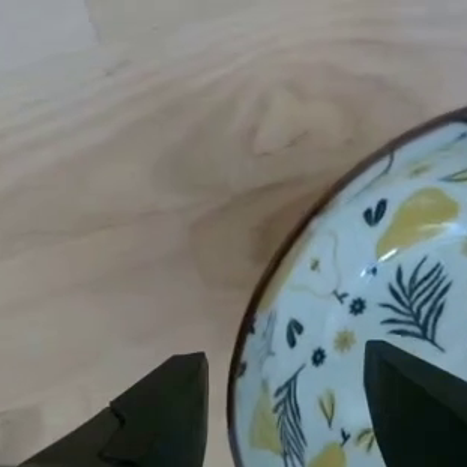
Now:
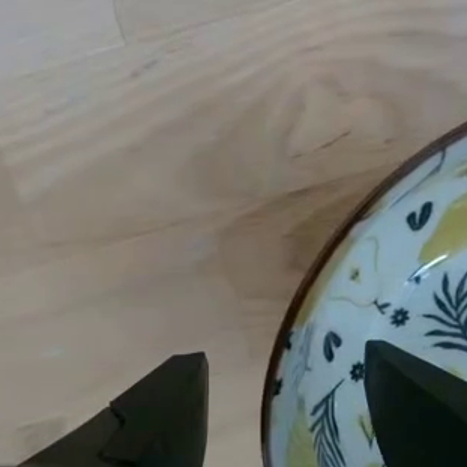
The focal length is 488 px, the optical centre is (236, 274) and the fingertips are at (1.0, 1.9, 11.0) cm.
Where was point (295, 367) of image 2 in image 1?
[259, 351]
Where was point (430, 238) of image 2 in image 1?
[385, 232]
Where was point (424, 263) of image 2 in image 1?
[379, 256]
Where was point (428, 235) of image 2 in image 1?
[383, 229]
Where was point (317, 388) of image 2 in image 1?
[280, 371]
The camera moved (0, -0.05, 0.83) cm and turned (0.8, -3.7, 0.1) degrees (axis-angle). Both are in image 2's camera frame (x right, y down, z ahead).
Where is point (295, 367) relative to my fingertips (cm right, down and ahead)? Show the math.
In image 1: (259, 351)
Lens distortion: small
With the camera's turn undone = (259, 351) rotated by (-0.8, 3.7, -0.1) degrees = (291, 358)
Shift in y = 358 - 367 = -9 px, too small to triangulate
Estimated depth ≈ 10.7 cm
Right of the camera = (x - centre x) · depth / focal length = (295 - 236) · 10.7 / 488 = 1.3 cm
Down from the camera = (y - centre y) · depth / focal length = (367 - 274) · 10.7 / 488 = 2.0 cm
From the fingertips = (right, down, depth) - fingertips = (1.3, 2.0, 10.7) - (1.0, 1.9, 11.0) = (0.3, 0.1, -0.3) cm
Would closing now pinch that exact spot? yes
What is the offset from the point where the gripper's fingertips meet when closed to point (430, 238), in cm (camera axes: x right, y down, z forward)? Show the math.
In image 1: (385, 232)
Lens distortion: small, but there's too little parallax to triangulate reliably
Estimated depth ≈ 12.5 cm
Right of the camera = (x - centre x) · depth / focal length = (430 - 236) · 12.5 / 488 = 5.0 cm
Down from the camera = (y - centre y) · depth / focal length = (238 - 274) · 12.5 / 488 = -0.9 cm
From the fingertips = (right, down, depth) - fingertips = (5.0, -0.9, 12.5) - (1.0, 1.9, 11.0) = (4.0, -2.8, 1.5) cm
Would closing now pinch that exact spot? no
